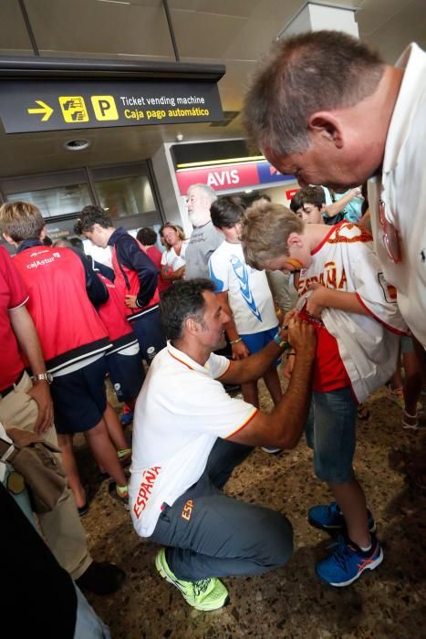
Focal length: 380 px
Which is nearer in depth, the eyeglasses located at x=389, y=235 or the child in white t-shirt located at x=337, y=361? eyeglasses
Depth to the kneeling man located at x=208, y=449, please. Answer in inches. 49.7
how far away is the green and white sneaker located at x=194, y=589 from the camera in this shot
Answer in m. 1.268
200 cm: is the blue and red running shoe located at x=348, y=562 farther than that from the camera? no
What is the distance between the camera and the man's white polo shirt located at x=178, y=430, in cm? 118.1
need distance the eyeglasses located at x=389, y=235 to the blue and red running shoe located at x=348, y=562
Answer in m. 1.032
